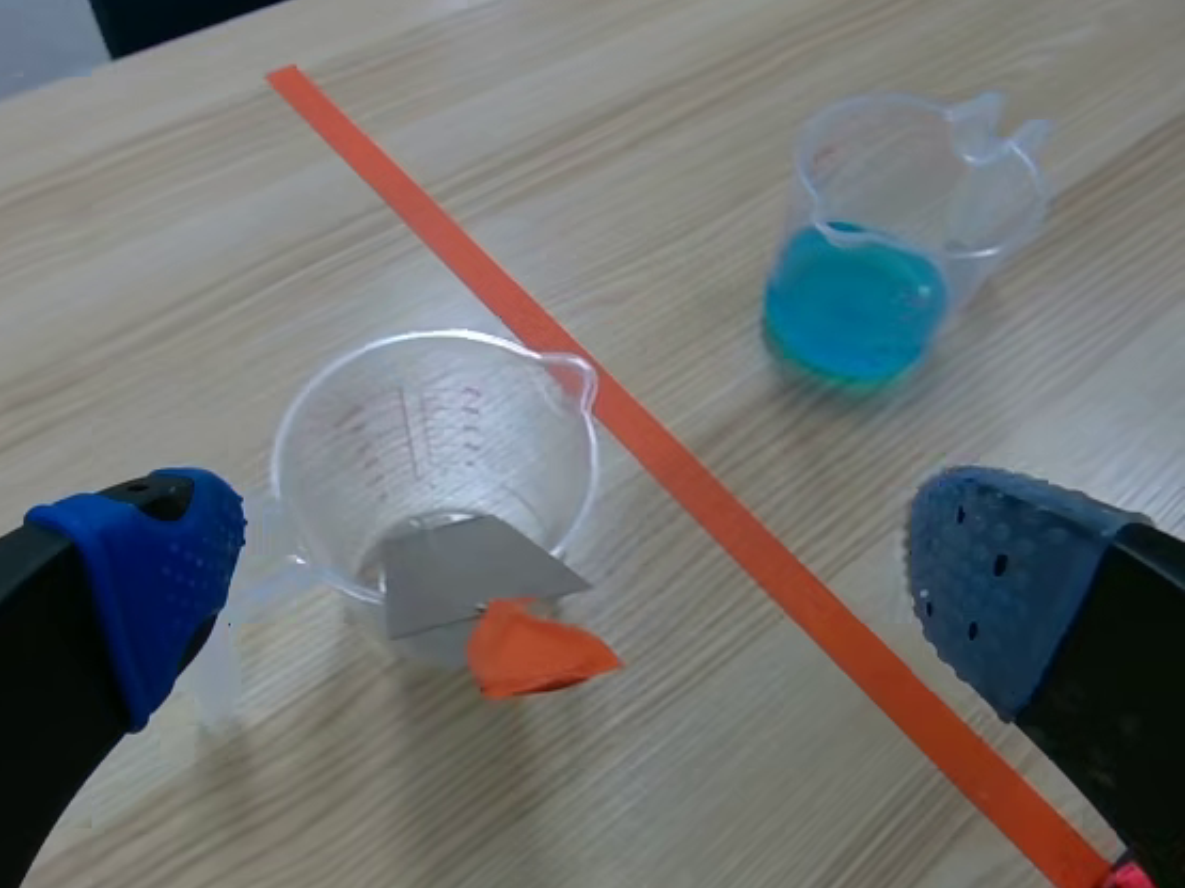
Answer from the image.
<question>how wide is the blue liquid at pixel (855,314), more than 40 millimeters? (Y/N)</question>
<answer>Y</answer>
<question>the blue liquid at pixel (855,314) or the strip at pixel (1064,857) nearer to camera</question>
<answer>the strip</answer>
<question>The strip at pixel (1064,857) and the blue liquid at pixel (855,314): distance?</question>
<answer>0.203 meters</answer>
